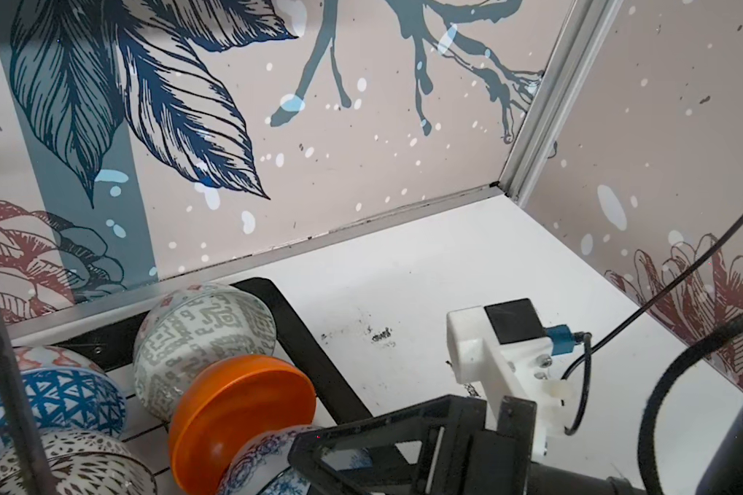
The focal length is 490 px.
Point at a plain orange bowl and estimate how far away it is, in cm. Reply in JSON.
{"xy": [250, 396], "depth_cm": 35.3}
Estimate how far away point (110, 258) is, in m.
0.510
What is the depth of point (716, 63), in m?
0.539
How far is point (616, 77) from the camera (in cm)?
63.1
